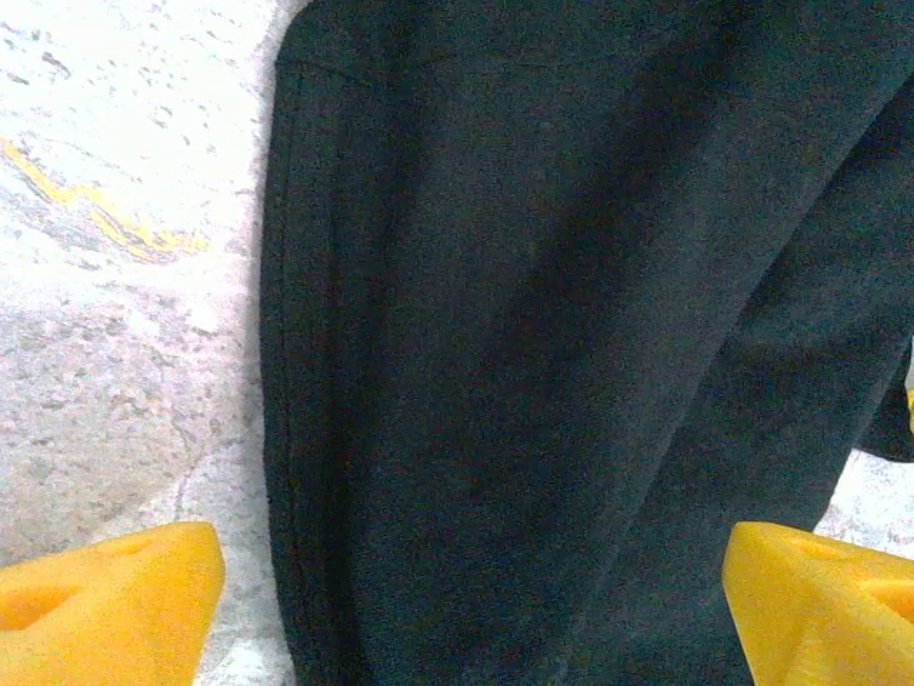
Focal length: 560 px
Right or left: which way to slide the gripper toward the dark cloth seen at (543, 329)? right
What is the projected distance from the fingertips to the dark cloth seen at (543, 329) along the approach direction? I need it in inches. 1.7 in
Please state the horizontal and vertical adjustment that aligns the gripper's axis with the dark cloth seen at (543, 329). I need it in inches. right: 0.6 in, up: 0.8 in
